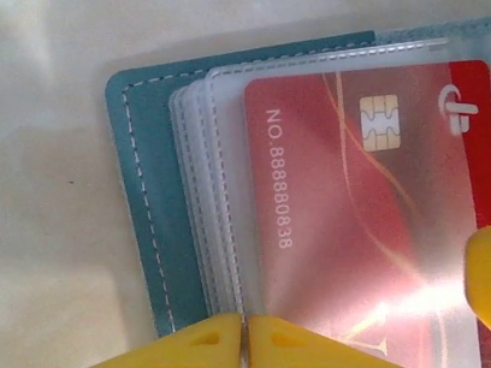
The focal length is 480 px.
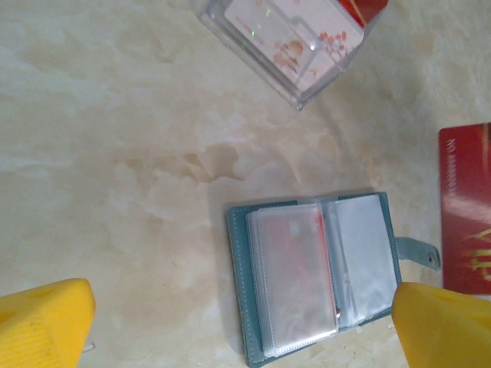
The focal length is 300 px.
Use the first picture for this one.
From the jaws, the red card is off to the right as seen in the photo.
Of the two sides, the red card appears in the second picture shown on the right.
